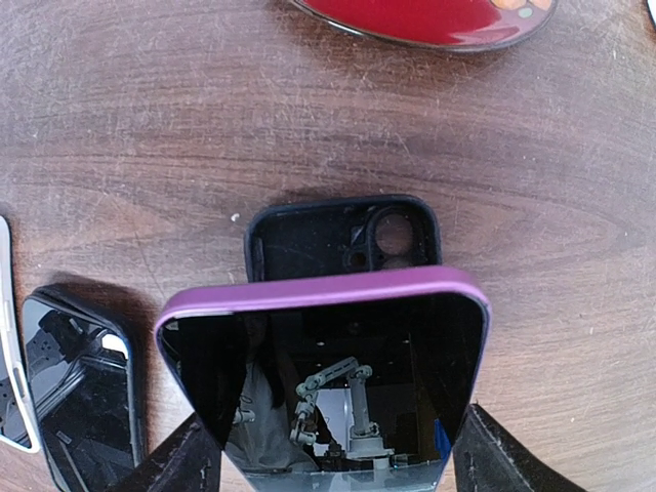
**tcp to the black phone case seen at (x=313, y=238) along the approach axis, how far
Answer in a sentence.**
The along-axis distance from the fingertips to the black phone case seen at (x=313, y=238) works out to 6.5 centimetres.

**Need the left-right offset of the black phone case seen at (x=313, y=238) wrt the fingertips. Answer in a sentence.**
To line the gripper up with the black phone case seen at (x=313, y=238), it needs to move 1.0 centimetres left.

